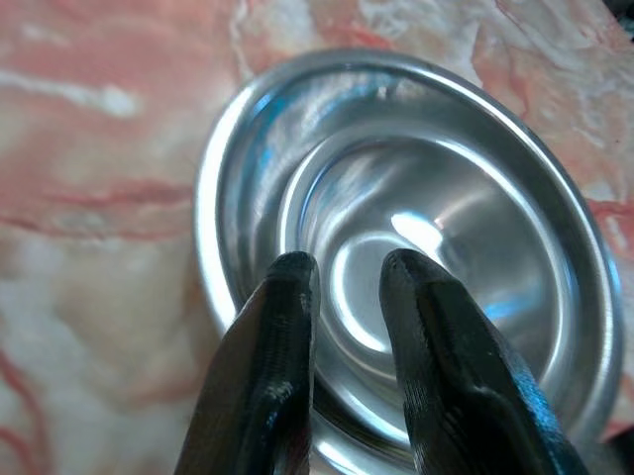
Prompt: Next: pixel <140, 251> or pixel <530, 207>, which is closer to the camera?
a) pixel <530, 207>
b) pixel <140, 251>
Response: b

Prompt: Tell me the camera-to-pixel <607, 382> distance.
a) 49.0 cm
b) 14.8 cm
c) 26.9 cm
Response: b

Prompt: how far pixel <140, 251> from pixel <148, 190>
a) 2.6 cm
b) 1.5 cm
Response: a

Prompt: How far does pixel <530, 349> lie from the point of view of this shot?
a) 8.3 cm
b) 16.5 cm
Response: b

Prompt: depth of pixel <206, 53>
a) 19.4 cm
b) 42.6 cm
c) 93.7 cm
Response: a

